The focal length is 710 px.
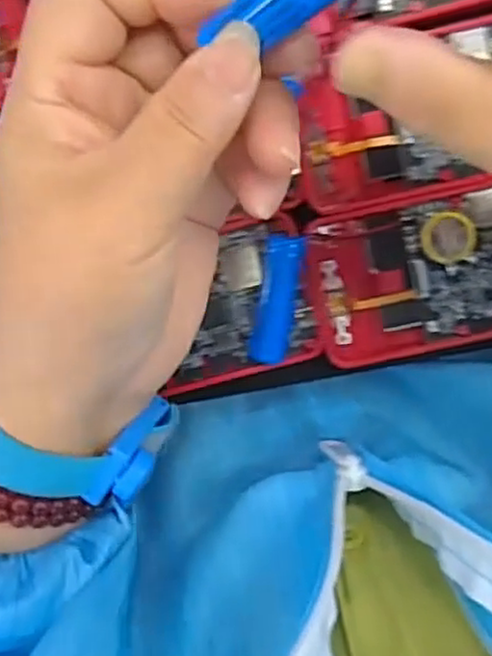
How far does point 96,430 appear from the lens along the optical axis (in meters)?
0.202

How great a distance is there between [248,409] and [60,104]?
0.186 meters

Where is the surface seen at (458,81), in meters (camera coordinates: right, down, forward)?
(0.047, -0.055, 0.156)

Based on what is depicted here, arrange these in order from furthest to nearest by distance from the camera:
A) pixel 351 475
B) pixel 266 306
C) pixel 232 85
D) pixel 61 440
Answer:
pixel 266 306 → pixel 351 475 → pixel 61 440 → pixel 232 85

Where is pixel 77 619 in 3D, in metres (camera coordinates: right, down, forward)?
(-0.049, 0.086, 0.208)

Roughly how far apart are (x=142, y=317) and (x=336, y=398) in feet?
0.507

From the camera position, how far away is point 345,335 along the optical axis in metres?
0.296

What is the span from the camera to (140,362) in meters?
0.196

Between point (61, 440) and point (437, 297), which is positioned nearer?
point (61, 440)

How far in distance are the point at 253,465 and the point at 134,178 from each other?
16.7cm

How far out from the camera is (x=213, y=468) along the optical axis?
0.299 m

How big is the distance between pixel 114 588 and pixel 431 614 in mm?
95

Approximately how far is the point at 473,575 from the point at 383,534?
0.158 feet

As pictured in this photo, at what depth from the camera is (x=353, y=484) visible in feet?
0.759

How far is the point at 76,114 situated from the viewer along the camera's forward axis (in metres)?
0.173

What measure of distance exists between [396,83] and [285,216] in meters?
0.131

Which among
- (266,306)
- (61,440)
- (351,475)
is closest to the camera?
(61,440)

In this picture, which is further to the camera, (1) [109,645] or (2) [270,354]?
(2) [270,354]

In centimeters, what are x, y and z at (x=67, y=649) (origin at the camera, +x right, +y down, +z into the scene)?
(-5.0, 9.1, 20.0)

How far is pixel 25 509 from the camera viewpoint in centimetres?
20.9

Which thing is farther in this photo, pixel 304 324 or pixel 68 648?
pixel 304 324

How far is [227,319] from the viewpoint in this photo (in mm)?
296

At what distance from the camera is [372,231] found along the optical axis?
288 mm
